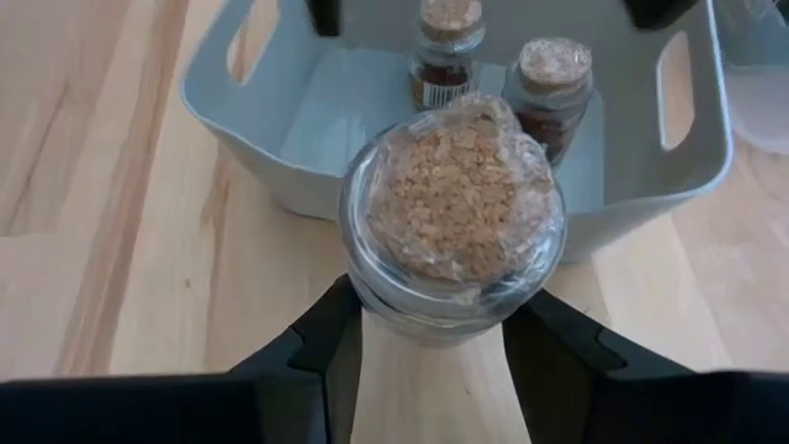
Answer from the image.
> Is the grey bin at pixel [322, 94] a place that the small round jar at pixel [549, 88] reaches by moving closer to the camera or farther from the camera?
farther
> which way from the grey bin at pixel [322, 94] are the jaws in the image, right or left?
right
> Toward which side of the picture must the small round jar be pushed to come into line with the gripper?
left
